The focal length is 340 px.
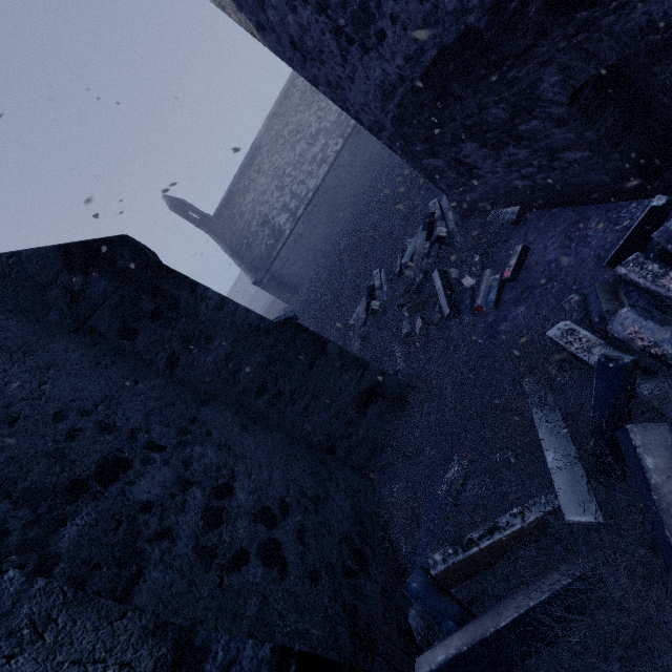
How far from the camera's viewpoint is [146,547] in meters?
2.03

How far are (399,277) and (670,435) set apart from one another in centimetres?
604

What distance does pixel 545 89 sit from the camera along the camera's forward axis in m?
2.81

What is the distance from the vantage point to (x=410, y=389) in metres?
4.05

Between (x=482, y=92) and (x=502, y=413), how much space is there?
305cm

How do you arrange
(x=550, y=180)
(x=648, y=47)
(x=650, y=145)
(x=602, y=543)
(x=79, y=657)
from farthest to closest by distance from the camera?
(x=550, y=180)
(x=650, y=145)
(x=648, y=47)
(x=602, y=543)
(x=79, y=657)

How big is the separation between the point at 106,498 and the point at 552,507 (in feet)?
9.25

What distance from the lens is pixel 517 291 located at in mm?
4234

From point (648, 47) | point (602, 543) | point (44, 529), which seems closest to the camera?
point (44, 529)

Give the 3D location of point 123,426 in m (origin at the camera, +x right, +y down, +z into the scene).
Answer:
(-1.70, 0.73, 2.69)

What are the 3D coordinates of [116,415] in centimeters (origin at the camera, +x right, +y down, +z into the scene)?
(-180, 65, 274)

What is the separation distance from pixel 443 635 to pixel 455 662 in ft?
1.69

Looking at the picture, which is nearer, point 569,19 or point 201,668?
point 201,668

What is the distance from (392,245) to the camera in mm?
8914

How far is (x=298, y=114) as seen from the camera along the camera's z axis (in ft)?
83.7

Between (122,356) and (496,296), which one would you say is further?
(496,296)

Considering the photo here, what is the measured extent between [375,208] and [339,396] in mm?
11862

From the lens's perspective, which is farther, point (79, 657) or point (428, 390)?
point (428, 390)

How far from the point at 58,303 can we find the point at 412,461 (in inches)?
158

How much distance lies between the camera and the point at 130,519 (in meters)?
2.12

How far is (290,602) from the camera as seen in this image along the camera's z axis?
7.44 feet

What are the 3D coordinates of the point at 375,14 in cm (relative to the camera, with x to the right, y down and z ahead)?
(37, -301, 314)

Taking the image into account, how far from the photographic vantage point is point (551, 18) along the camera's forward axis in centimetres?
226
